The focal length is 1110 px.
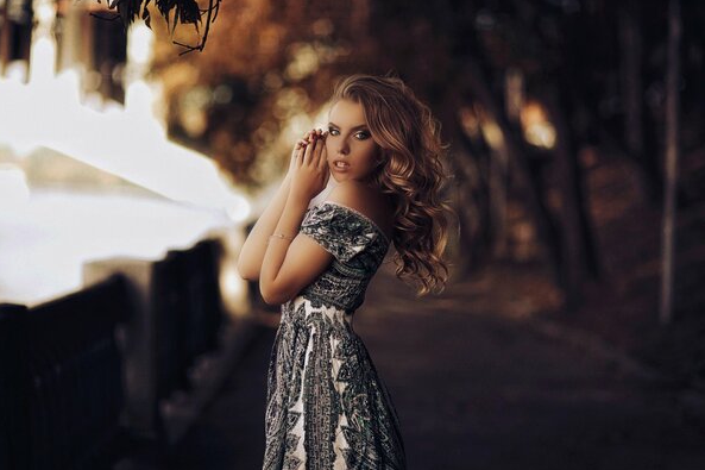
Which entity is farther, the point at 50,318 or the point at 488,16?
the point at 488,16

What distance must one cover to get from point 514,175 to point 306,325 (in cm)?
2577

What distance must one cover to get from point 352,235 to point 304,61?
20.3 meters

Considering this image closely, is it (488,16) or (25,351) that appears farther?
(488,16)

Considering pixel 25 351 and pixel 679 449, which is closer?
pixel 25 351

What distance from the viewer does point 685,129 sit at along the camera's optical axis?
27.3 m

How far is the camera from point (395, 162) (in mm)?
3459

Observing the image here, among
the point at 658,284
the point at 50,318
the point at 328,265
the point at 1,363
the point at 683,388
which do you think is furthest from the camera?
the point at 658,284

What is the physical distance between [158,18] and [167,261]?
12.7m

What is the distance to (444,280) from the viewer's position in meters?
3.83

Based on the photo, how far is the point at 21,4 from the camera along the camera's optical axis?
5990 millimetres

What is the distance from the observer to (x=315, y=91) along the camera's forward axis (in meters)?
23.1

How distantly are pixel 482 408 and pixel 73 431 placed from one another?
4.53 meters

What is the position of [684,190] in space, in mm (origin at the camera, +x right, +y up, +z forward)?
(5755, 763, 19310)

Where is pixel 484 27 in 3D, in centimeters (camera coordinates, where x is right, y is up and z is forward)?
(207, 325, 1750)

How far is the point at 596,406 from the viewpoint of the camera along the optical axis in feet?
31.0

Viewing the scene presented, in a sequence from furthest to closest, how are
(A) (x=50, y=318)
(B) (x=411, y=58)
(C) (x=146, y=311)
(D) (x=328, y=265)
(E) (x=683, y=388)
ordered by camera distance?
(B) (x=411, y=58) → (E) (x=683, y=388) → (C) (x=146, y=311) → (A) (x=50, y=318) → (D) (x=328, y=265)

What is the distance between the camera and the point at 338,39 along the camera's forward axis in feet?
70.3

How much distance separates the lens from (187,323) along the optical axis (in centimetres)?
934

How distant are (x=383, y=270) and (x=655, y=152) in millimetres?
11978

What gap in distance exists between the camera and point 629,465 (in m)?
7.40

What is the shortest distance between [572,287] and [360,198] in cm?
1323

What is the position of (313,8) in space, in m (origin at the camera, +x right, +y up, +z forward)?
(-0.65, 3.76, 18.55)
